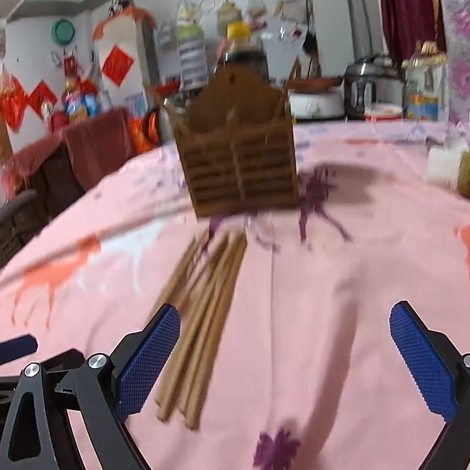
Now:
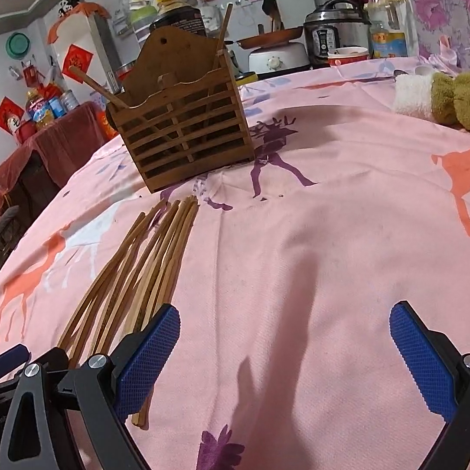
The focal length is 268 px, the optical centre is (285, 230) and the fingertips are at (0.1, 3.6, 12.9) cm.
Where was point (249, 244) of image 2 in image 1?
[299, 286]
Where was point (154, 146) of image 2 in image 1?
[209, 176]
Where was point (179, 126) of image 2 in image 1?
[237, 164]
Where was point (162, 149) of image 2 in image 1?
[218, 181]
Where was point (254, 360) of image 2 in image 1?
[306, 380]
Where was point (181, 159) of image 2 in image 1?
[233, 194]
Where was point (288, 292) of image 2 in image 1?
[336, 329]
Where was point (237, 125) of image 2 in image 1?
[290, 174]
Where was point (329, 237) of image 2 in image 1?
[368, 287]
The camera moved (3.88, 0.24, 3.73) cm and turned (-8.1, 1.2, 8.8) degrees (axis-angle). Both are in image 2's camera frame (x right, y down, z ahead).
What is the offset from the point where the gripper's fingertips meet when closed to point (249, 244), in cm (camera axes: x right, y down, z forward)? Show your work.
Match in image 1: (299, 286)
Lens distortion: small
Corrected for the turn = (299, 286) rotated by (8.1, -1.2, -8.8) degrees = (299, 245)
Disparity in x = 299 − 249 = 50 px
Pixels from centre = 299 − 285 = 14 px
Depth = (focal length × move right − pixels from centre × move ahead) ÷ disparity = (268 × 3.88 − 14 × 3.73) ÷ 50 = (1039.84 − 52.22) ÷ 50 = 987.62 ÷ 50 = 19.8 cm
Right of the camera = (x − centre x) × depth ÷ focal length = (249 − 285) × 19.8 ÷ 268 = -2.7 cm
Down from the camera = (y − centre y) × depth ÷ focal length = (244 − 230) × 19.8 ÷ 268 = 1.0 cm
Offset = (right, down, depth) − fingertips = (-2.7, 1.0, 19.8) − (0.1, 3.6, 12.9) = (-2.8, -2.6, 6.9) cm
Between the fingers? no
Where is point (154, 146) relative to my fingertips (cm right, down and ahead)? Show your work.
Match in image 1: (209, 176)
Lens distortion: too large to triangulate
Estimated depth ≈ 27.7 cm
Right of the camera ≈ -15.5 cm
Down from the camera ≈ -9.9 cm
Offset = (right, down, depth) − fingertips = (-15.5, -9.9, 27.7) − (0.1, 3.6, 12.9) = (-15.6, -13.5, 14.8) cm
Between the fingers? no
